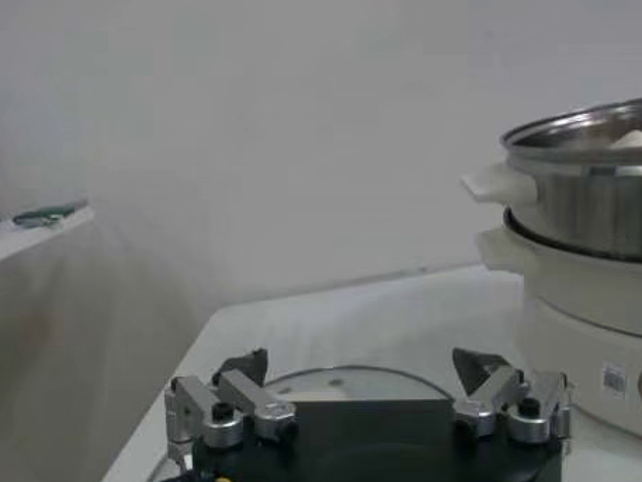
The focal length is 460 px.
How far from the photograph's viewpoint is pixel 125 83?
0.671 metres

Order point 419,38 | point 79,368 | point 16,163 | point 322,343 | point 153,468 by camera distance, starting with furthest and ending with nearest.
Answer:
point 79,368, point 16,163, point 419,38, point 322,343, point 153,468

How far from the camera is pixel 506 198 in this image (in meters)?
0.344

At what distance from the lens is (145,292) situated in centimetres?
76.6

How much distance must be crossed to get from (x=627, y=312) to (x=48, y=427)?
0.954 metres

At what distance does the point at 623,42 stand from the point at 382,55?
31.8 centimetres

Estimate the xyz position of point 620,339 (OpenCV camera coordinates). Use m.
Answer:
(0.206, 0.068, 0.306)

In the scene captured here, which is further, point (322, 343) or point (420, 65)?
point (420, 65)

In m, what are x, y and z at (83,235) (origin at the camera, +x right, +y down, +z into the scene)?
(-0.377, -0.009, 0.745)

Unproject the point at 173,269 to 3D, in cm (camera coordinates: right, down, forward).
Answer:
(-23.7, 4.5, 75.0)

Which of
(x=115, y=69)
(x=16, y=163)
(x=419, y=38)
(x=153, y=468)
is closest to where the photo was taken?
(x=153, y=468)

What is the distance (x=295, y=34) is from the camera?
0.631 m

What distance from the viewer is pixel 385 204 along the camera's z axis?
0.690m

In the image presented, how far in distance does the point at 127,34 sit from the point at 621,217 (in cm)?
64.8

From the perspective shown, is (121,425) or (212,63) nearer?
(212,63)

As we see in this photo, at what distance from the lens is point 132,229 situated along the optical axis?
28.97 inches

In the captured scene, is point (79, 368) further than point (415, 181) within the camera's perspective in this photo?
Yes

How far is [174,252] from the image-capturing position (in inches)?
29.16

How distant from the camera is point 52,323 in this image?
31.32 inches

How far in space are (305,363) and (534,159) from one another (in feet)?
1.097

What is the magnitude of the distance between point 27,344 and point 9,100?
408mm

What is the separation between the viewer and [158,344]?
793mm

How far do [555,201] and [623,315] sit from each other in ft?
0.288
